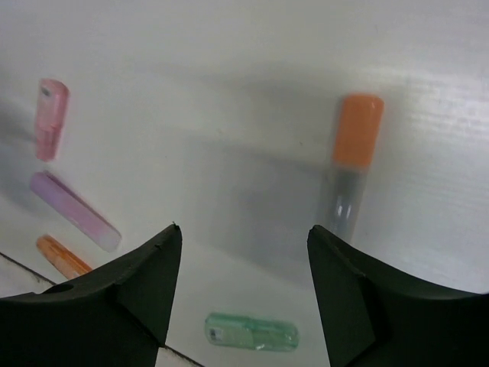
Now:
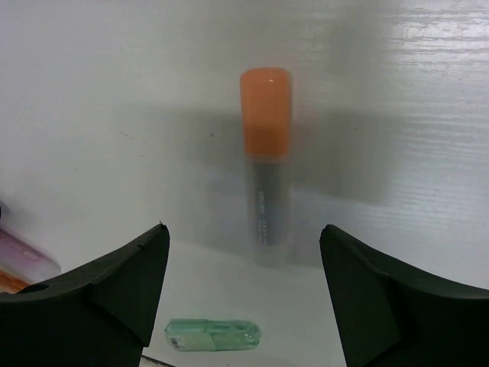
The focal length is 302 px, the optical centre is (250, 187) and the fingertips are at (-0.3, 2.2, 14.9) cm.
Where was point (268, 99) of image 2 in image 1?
[367, 119]
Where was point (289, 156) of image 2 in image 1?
[368, 168]
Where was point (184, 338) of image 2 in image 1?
[224, 331]
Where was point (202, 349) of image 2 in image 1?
[239, 345]
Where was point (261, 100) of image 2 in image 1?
[361, 120]
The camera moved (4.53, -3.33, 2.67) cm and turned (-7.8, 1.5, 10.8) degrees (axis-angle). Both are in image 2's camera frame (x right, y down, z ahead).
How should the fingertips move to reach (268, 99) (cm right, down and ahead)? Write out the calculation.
In image 1: (367, 119)
Lens distortion: small
Without the rotation = (367, 119) rotated by (7.8, -1.5, -10.8) degrees = (344, 54)
Shift in x = 344 - 268 = 76 px
Pixels from centre = 344 - 250 = 94 px
Depth = (focal length · move right - pixels from centre · move ahead) / shift = (302 · 4.53 - 94 · 2.67) / 76 = (1368.06 - 250.98) / 76 = 1117.08 / 76 = 14.7 cm
Right of the camera = (x - centre x) · depth / focal length = (268 - 250) · 14.7 / 302 = 0.9 cm
Down from the camera = (y - centre y) · depth / focal length = (99 - 187) · 14.7 / 302 = -4.3 cm
Offset = (right, down, depth) - fingertips = (0.9, -4.3, 14.7) - (-0.3, 2.2, 14.9) = (1.2, -6.5, -0.2) cm
Between the fingers? no
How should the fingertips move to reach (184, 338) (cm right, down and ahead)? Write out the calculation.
In image 1: (224, 331)
Lens distortion: small
Without the rotation = (224, 331) rotated by (7.8, -1.5, -10.8) degrees = (240, 287)
Shift in x = 240 - 184 = 56 px
Pixels from centre = 240 - 250 = -10 px
Depth = (focal length · move right - pixels from centre · move ahead) / shift = (302 · 4.53 - (-10) · 2.67) / 56 = (1368.06 - (-26.7)) / 56 = 1394.76 / 56 = 24.9 cm
Right of the camera = (x - centre x) · depth / focal length = (184 - 250) · 24.9 / 302 = -5.4 cm
Down from the camera = (y - centre y) · depth / focal length = (338 - 187) · 24.9 / 302 = 12.4 cm
Offset = (right, down, depth) - fingertips = (-5.4, 12.4, 24.9) - (-0.3, 2.2, 14.9) = (-5.1, 10.2, 10.0) cm
Between the fingers? no
